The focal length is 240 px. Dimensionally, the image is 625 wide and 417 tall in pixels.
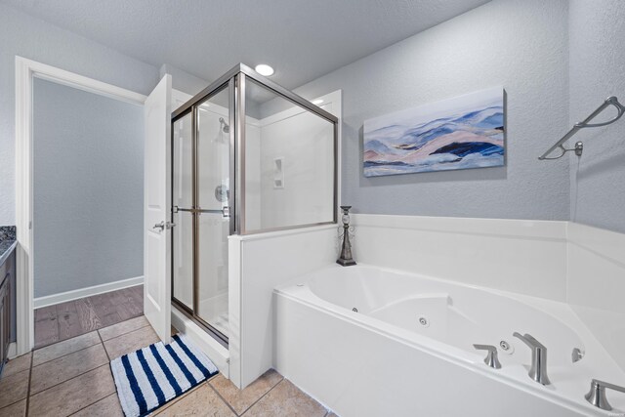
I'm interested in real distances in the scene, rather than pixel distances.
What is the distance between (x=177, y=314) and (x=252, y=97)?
180 cm

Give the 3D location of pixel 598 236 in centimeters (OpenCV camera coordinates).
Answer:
(115, 11, 97)

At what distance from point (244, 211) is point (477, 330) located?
61.2 inches

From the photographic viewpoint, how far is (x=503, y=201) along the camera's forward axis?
1482mm

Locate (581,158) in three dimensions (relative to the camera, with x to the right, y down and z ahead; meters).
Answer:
(1.30, -0.24, 1.16)

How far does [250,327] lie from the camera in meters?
1.40

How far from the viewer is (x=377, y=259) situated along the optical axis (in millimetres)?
2016

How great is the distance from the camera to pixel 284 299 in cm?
145

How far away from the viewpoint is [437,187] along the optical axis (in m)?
1.72

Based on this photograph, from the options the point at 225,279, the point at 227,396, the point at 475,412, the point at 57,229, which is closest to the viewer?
the point at 475,412

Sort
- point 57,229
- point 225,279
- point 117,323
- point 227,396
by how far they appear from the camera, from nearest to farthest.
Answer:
1. point 227,396
2. point 225,279
3. point 117,323
4. point 57,229

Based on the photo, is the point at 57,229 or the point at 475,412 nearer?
the point at 475,412

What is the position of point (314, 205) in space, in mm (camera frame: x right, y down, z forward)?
(22, -26, 2164)

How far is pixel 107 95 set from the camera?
2.02 m

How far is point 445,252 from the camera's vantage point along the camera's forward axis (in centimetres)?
168

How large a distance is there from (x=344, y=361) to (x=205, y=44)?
97.0 inches

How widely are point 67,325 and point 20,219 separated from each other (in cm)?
100

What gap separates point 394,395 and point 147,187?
230 centimetres

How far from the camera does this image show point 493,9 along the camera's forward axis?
4.95ft

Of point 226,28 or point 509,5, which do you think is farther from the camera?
point 226,28

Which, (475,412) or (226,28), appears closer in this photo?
(475,412)

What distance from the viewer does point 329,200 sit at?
2.20 m

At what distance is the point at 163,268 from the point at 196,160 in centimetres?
87
